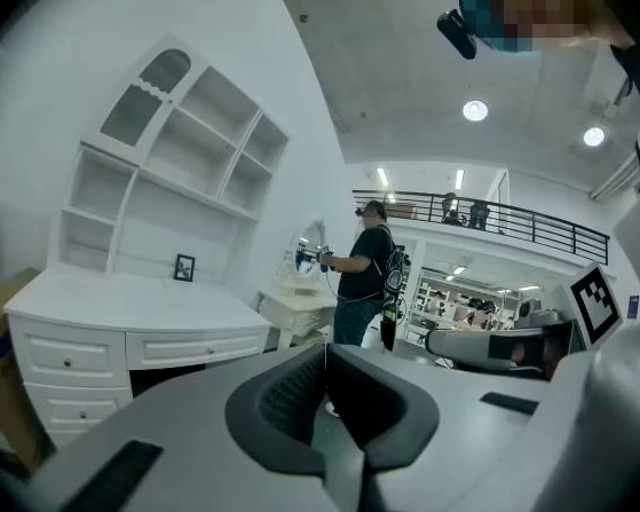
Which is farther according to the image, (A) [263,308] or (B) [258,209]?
(A) [263,308]

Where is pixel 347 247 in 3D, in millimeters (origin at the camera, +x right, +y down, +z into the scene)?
(457, -135, 2851)

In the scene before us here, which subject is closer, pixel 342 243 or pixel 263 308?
pixel 263 308

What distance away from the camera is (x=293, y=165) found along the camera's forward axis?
1569 mm

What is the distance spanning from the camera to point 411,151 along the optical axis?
13.511 feet

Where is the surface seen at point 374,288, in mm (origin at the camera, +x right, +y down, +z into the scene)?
(460, 269, 1392)

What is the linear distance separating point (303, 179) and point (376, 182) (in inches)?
168.91

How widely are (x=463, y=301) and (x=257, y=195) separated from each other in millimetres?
4993

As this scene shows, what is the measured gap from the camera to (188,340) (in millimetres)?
516

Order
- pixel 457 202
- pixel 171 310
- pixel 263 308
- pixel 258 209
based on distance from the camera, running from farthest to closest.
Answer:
pixel 457 202 > pixel 263 308 > pixel 258 209 > pixel 171 310

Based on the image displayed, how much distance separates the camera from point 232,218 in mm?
1204

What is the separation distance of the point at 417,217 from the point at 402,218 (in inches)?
19.44

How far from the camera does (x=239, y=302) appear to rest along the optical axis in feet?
3.23

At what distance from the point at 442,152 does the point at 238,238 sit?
17.860 feet

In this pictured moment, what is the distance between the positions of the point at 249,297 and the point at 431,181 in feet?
18.24

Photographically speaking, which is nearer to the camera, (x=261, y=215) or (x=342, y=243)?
(x=261, y=215)

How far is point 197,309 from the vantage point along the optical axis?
2.233 feet

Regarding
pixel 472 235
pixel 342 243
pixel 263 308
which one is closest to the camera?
pixel 263 308

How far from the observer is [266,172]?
1.10 metres

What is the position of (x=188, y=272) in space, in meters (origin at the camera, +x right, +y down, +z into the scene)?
(-0.854, 0.099, 0.974)

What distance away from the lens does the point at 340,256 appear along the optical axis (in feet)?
8.84

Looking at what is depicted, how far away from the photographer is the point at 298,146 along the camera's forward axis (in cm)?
155.2

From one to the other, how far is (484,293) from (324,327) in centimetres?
479.0
